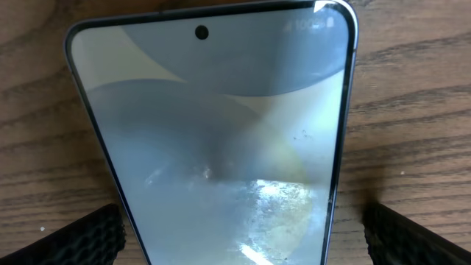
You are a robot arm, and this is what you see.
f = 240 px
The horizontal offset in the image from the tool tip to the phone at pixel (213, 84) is 5 mm left.
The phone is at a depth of 64 mm.
